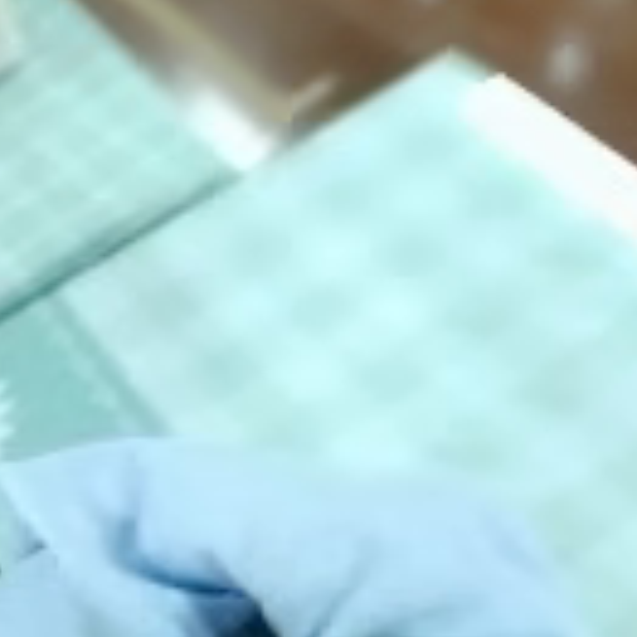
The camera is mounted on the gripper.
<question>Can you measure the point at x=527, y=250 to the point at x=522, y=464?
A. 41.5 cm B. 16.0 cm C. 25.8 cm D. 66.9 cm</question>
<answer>B</answer>
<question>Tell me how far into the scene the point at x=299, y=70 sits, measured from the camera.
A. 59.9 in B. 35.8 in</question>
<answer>B</answer>
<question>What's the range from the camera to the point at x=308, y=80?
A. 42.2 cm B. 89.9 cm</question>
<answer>B</answer>
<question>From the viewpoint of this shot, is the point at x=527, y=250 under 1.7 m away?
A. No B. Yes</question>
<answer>B</answer>
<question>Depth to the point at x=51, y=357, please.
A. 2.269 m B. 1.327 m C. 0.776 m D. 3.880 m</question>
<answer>C</answer>
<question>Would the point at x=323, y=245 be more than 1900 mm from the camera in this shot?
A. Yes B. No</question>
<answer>B</answer>
